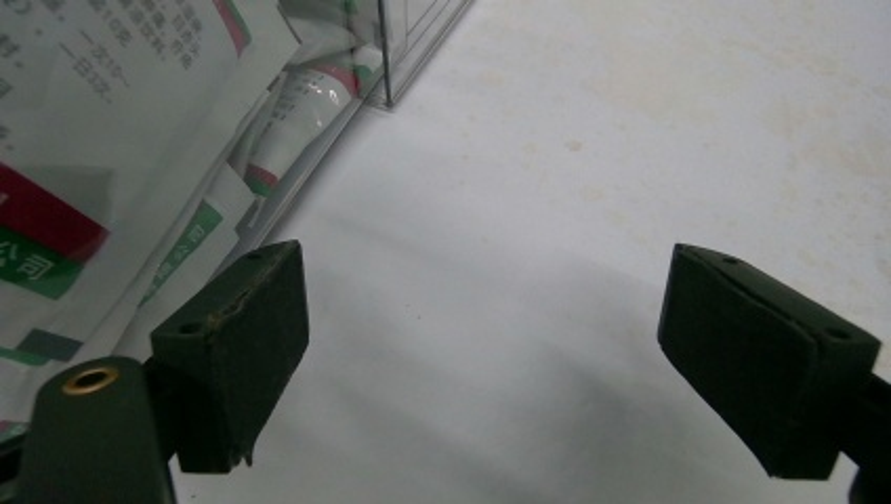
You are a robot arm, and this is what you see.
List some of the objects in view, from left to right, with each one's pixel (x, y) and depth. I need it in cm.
1. white plastic packet: [114, 114]; 7.1 cm
2. white plastic packet: [209, 234]; 10.4 cm
3. white tube: [309, 99]; 13.9 cm
4. white plastic packet: [318, 36]; 13.6 cm

